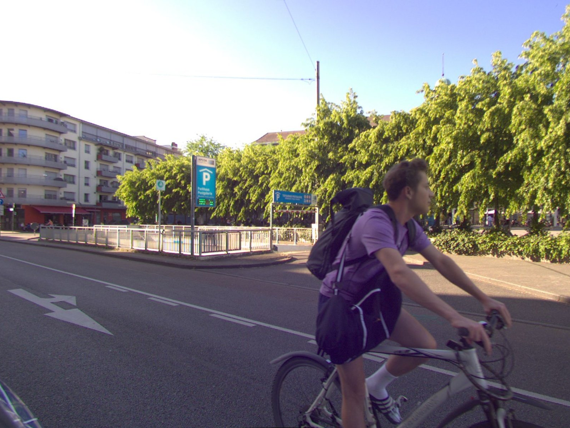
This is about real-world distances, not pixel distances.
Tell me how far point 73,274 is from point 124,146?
2655 inches

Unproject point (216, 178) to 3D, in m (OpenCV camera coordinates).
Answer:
(-2.91, -1.47, 15.00)

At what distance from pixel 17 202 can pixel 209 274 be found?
175 ft

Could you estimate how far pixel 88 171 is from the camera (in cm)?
6281

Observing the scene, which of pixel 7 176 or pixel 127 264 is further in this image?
pixel 7 176

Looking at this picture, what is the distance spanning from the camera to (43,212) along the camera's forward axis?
2051 inches

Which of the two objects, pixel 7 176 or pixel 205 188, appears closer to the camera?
pixel 205 188

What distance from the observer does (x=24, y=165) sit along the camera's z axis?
167 feet

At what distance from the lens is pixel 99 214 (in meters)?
65.1

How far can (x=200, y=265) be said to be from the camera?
12.4 metres

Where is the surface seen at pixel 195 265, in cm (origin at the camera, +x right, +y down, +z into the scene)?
(-303, 171, 1203)

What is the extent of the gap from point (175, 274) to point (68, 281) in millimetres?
2865

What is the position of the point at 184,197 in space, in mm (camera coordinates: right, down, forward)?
(-9328, -1531, 32756)

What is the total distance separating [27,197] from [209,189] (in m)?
51.3

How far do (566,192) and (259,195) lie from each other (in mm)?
17880

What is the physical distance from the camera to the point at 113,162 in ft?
218

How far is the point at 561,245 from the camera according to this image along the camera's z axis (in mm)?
11762

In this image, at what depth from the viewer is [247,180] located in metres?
28.6

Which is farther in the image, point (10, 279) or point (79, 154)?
point (79, 154)

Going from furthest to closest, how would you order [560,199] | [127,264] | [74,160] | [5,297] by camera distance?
[74,160] > [127,264] > [560,199] > [5,297]

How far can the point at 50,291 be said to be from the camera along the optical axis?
753cm

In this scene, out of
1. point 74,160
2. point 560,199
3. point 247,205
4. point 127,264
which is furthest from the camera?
point 74,160

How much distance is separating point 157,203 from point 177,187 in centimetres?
231
